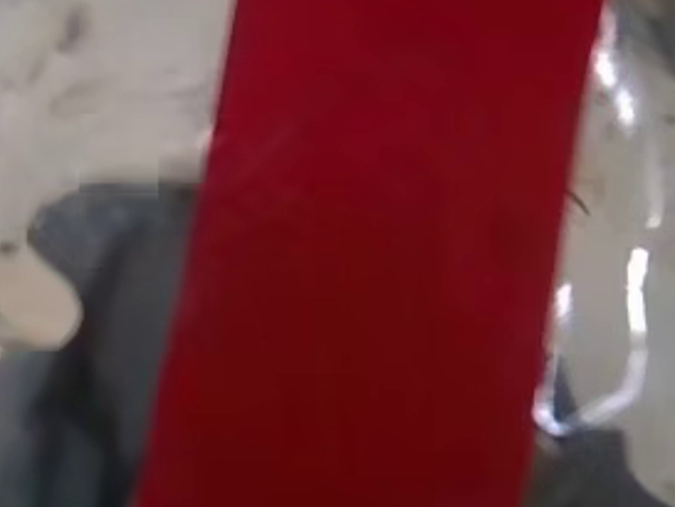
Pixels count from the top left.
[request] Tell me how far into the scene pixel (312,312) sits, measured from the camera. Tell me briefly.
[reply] Seen from the camera, pixel (312,312) lies at a depth of 69 mm.
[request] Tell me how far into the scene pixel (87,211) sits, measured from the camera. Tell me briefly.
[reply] Seen from the camera, pixel (87,211) lies at a depth of 100 mm.
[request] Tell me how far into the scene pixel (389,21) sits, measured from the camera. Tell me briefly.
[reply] Seen from the camera, pixel (389,21) lies at a depth of 76 mm.
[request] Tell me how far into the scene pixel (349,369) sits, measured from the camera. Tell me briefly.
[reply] Seen from the camera, pixel (349,369) lies at a depth of 67 mm.
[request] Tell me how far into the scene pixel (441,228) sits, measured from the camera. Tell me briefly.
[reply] Seen from the camera, pixel (441,228) lies at a depth of 71 mm.
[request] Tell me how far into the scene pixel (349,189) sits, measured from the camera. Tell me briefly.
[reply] Seen from the camera, pixel (349,189) lies at a depth of 72 mm.
